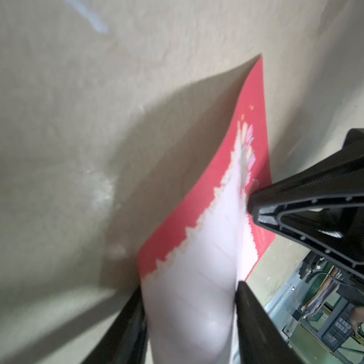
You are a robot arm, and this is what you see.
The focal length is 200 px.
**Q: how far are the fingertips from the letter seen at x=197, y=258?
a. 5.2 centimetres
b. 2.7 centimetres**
b

